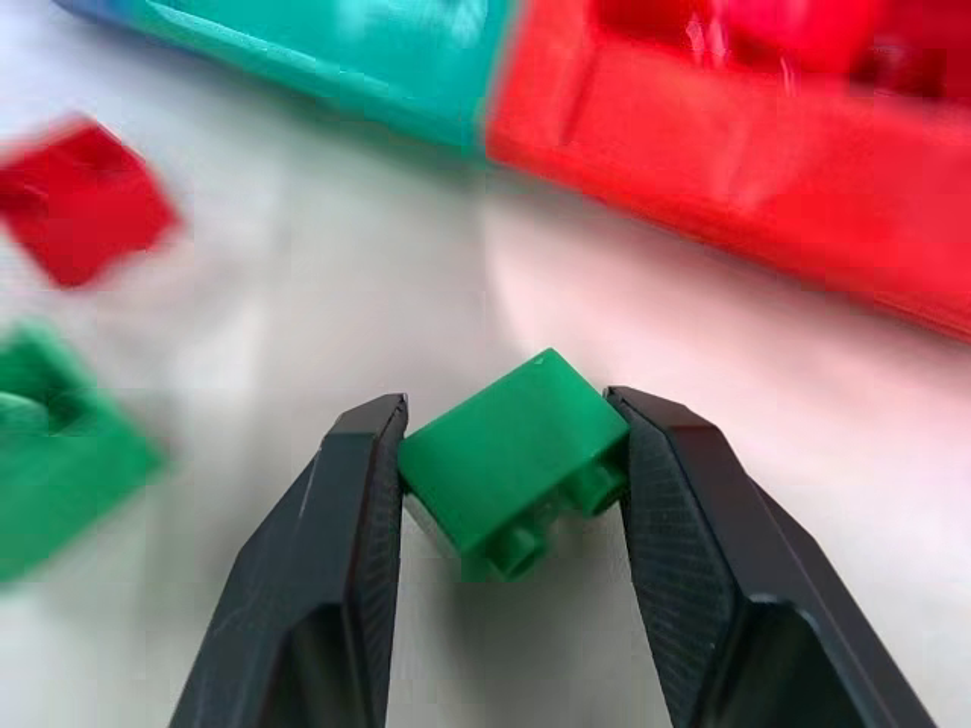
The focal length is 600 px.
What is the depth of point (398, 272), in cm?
12.6
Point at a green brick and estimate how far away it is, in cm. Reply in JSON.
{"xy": [513, 460], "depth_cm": 8.5}
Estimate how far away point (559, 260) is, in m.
0.123
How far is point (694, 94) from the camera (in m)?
0.086
